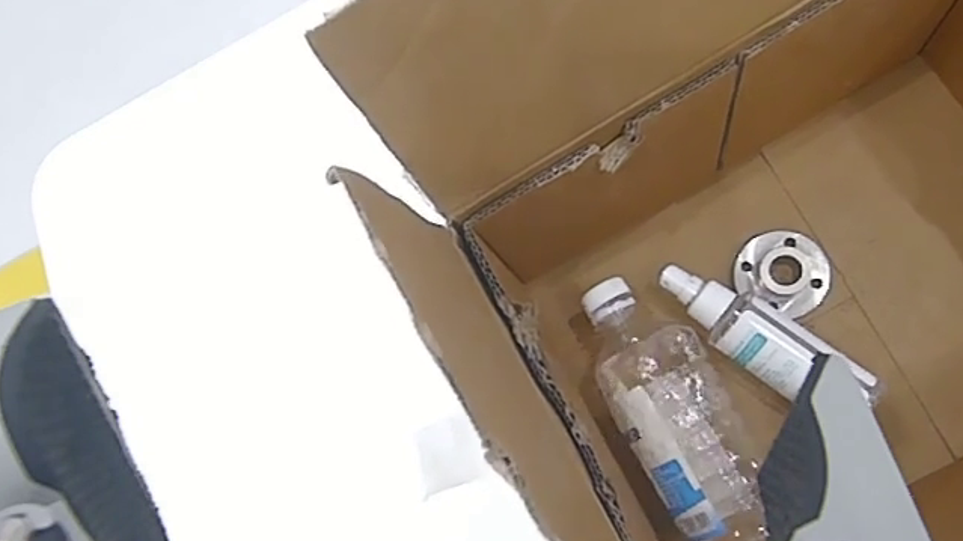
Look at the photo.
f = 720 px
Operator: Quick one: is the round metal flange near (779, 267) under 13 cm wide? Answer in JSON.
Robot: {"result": true}
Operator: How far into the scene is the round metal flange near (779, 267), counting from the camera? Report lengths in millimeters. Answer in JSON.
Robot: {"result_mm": 449}
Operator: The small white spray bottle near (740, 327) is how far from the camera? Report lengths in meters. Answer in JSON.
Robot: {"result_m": 0.427}
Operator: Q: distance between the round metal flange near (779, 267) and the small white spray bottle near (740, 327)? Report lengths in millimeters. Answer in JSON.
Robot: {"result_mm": 55}
